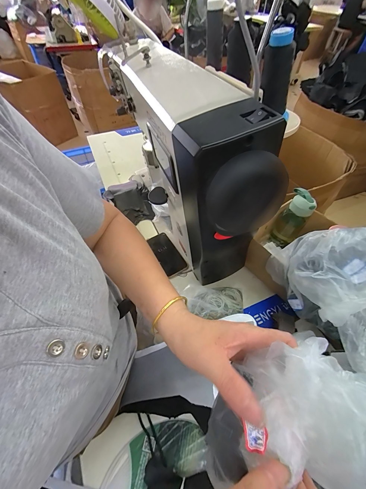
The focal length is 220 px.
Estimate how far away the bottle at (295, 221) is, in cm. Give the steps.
Opposite edges: (308, 191), (273, 243)
Actual size ≈ 18.2 cm
Size in pixels = √((308 - 273)² + (243 - 191)²) = 63 px
Distance = focal length · actual size / size in pixels = 220 · 18.2 / 63 = 63.6 cm
